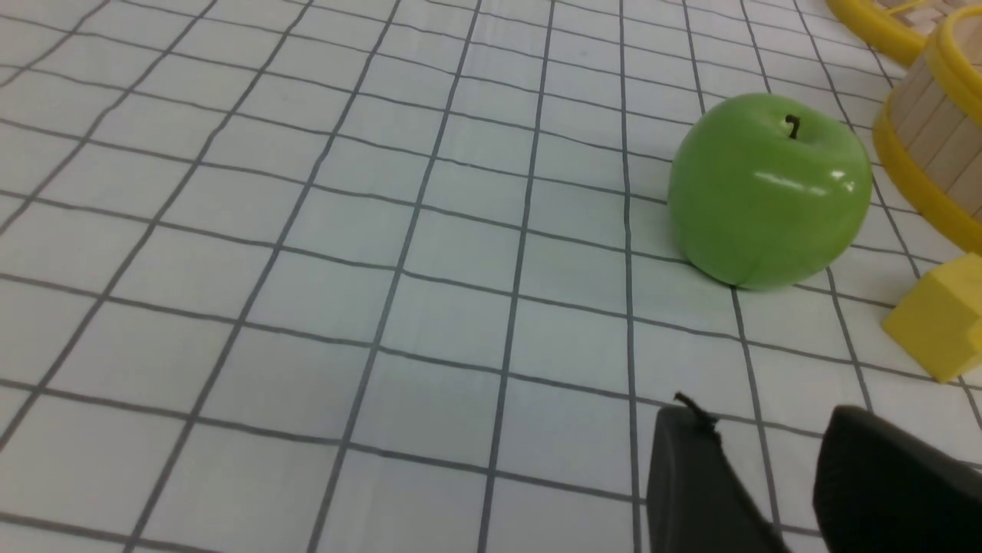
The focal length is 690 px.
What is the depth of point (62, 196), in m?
0.27
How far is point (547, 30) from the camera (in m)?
0.44
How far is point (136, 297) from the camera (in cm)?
24.2
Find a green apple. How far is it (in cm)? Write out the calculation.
Pixel: (772, 177)
Edge pixels: (676, 152), (855, 237)
Apparent size = √((855 - 676)² + (237 - 152)²) = 198 px
Physical size ≈ 7.6 cm
Distance = focal length × physical size / apparent size = 690 × 7.6 / 198 = 26.5 cm
